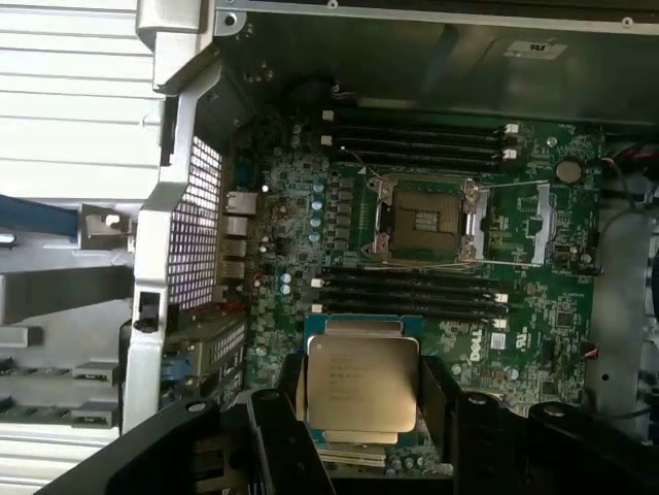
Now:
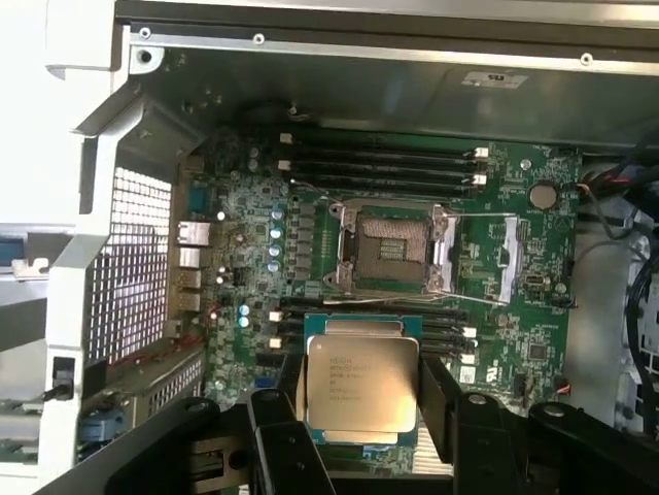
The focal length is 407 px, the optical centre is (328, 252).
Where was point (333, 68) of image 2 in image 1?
[390, 37]
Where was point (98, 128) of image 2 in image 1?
[179, 87]
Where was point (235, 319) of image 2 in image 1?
[276, 287]
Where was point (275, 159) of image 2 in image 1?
[315, 136]
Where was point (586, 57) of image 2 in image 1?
[627, 20]
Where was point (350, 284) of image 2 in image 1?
[387, 254]
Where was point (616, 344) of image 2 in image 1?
[638, 314]
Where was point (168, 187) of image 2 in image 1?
[221, 157]
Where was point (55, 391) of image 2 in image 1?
[142, 323]
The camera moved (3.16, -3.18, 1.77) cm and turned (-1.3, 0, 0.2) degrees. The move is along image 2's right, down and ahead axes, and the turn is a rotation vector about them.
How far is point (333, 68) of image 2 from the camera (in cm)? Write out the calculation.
In image 1: (390, 37)
Lens distortion: small
Without the rotation = (390, 37) rotated by (1.3, 0, -0.2) degrees = (390, 25)
Shift in x = 390 − 333 = 57 px
Pixels from centre = 390 − 328 = 62 px
Depth = (focal length × move right − pixels from centre × move ahead) / shift = (407 × 3.16 − 62 × 1.77) / 57 = (1286.12 − 109.74) / 57 = 1176.38 / 57 = 20.6 cm
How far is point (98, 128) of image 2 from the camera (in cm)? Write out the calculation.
In image 1: (179, 87)
Lens distortion: small
Without the rotation = (179, 87) rotated by (1.3, 0, -0.2) degrees = (177, 77)
Shift in x = 177 − 98 = 79 px
Pixels from centre = 177 − 328 = -151 px
Depth = (focal length × move right − pixels from centre × move ahead) / shift = (407 × 3.16 − (-151) × 1.77) / 79 = (1286.12 − (-267.27)) / 79 = 1553.39 / 79 = 19.7 cm
